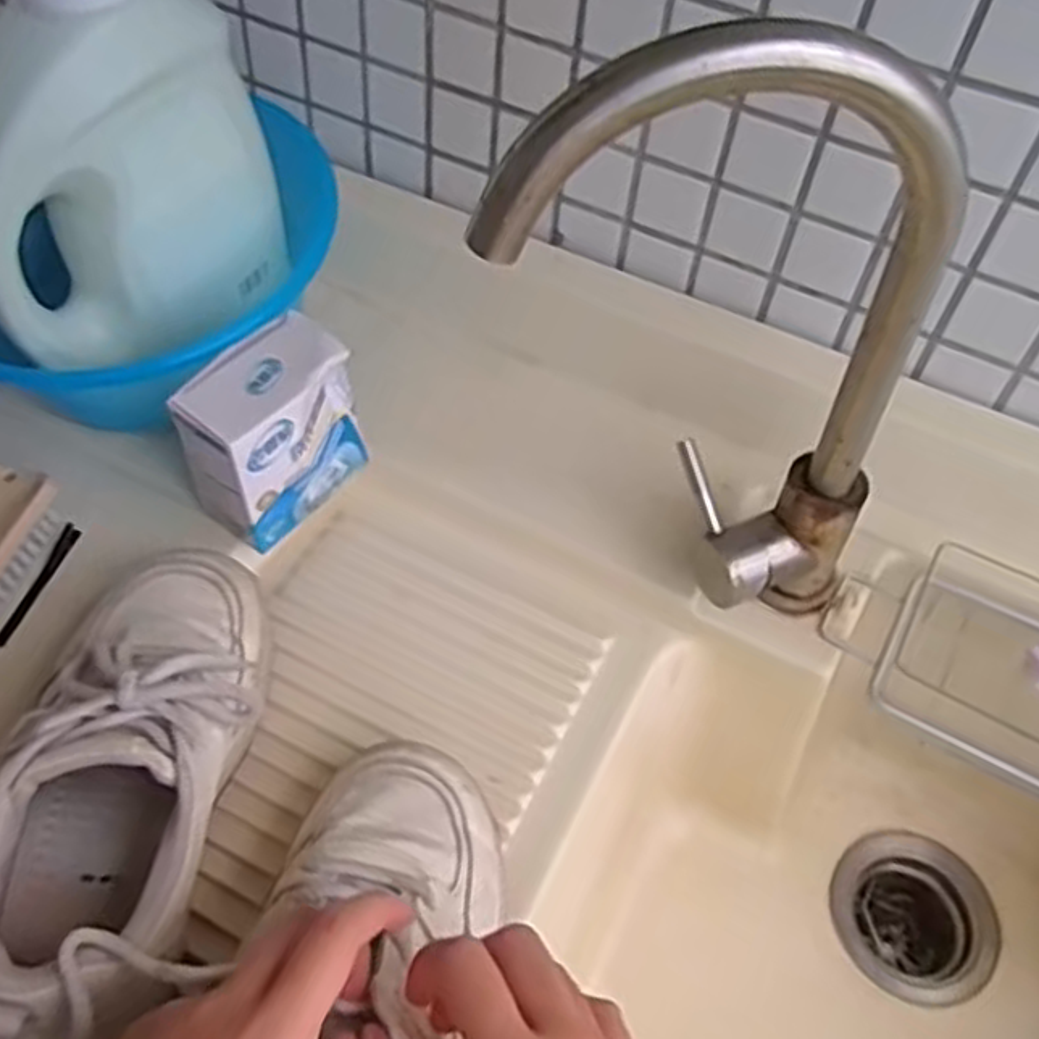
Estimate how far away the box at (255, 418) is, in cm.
57.5
